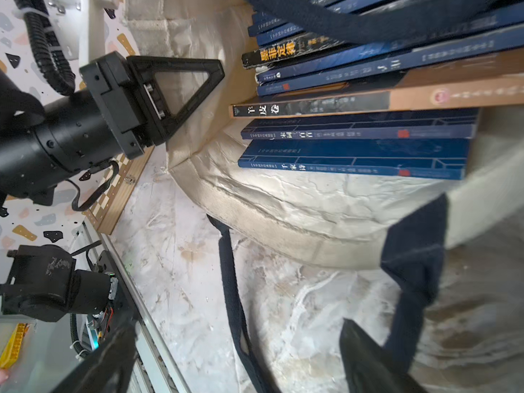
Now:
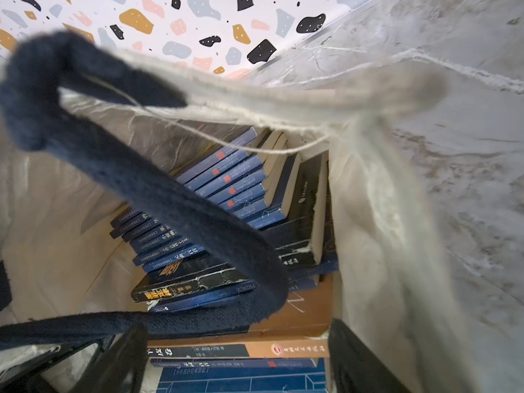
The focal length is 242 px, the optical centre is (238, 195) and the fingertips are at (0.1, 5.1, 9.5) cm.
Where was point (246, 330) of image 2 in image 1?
[399, 77]
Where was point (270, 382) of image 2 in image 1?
[380, 161]
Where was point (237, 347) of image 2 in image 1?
[377, 97]
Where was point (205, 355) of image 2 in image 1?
[323, 110]
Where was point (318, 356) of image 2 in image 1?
[504, 106]
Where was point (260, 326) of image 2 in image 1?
[422, 75]
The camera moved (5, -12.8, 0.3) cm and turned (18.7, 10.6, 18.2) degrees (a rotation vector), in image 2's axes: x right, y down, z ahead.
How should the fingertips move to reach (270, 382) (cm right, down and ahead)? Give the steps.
Same point in image 1: (380, 161)
Lens distortion: small, but non-square pixels can throw off triangulation
Depth by eye ~ 19.4 cm
Right of the camera ~ 2.6 cm
Down from the camera ~ 13.9 cm
Offset = (right, down, depth) - fingertips = (2.6, 13.9, 19.4) - (0.1, 5.1, 9.5) = (2.5, 8.8, 9.9) cm
Would closing now pinch that exact spot? no
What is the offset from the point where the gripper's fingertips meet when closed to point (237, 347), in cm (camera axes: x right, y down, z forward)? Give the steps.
Same point in image 1: (377, 97)
Lens distortion: small, but non-square pixels can throw off triangulation
Depth by eye ~ 17.8 cm
Right of the camera ~ 0.0 cm
Down from the camera ~ 10.4 cm
Offset = (right, down, depth) - fingertips = (0.0, 10.4, 17.8) - (0.1, 5.1, 9.5) = (-0.1, 5.3, 8.3) cm
Would closing now pinch that exact spot? no
